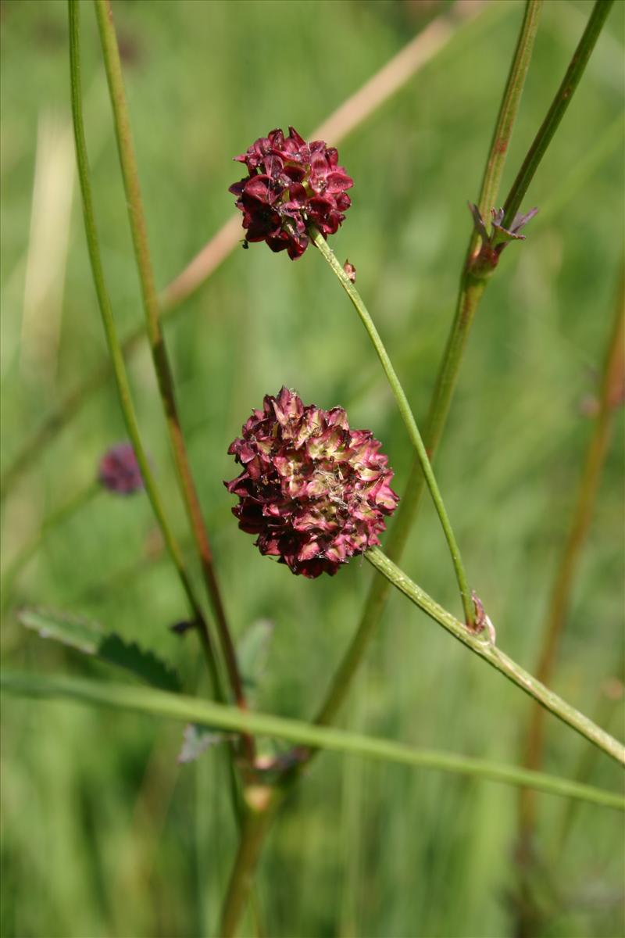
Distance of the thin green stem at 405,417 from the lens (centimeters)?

roughly 13.6 centimetres

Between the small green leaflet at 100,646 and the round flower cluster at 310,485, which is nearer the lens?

the round flower cluster

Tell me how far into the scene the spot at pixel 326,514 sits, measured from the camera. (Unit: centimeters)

roughly 13.6 centimetres

